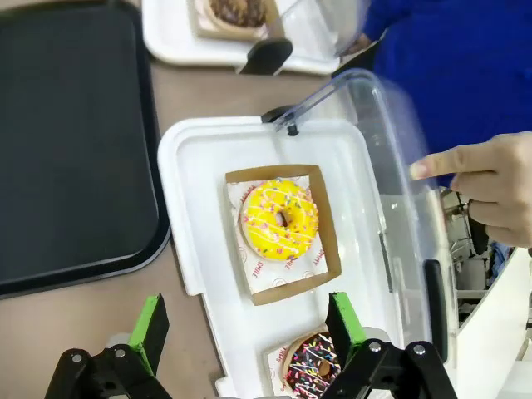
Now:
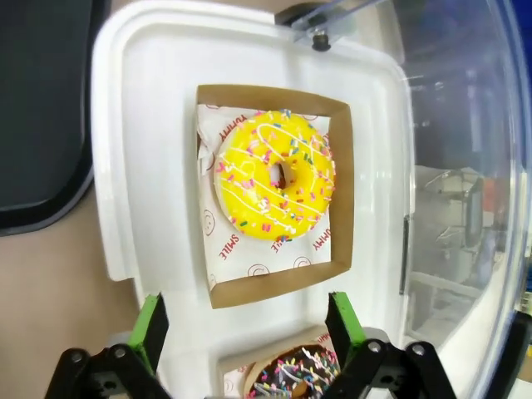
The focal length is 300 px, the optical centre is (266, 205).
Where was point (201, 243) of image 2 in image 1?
[240, 266]
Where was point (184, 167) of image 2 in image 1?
[223, 223]
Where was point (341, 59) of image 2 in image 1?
[310, 133]
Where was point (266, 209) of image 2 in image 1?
[277, 240]
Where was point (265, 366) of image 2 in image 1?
[295, 350]
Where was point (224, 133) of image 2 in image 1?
[243, 198]
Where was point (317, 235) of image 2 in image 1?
[315, 255]
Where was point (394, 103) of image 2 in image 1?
[355, 153]
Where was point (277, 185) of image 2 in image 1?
[281, 225]
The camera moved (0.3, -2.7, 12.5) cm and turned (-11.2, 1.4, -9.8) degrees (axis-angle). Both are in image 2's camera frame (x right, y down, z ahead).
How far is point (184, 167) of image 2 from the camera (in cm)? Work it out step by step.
Match in image 1: (223, 223)
Lens distortion: small
With the camera's turn undone = (223, 223) rotated by (11.2, -1.4, 9.8) degrees = (218, 156)
Shift in x = 218 - 184 = 34 px
Pixels from centre = 218 - 266 = -48 px
Depth = (focal length × move right - pixels from centre × move ahead) / shift = (300 × 0.3 - (-48) × 12.5) / 34 = (90 - (-600)) / 34 = 690 / 34 = 20.3 cm
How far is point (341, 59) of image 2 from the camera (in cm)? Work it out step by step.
Match in image 1: (310, 133)
Lens distortion: too large to triangulate
Estimated depth ≈ 25.7 cm
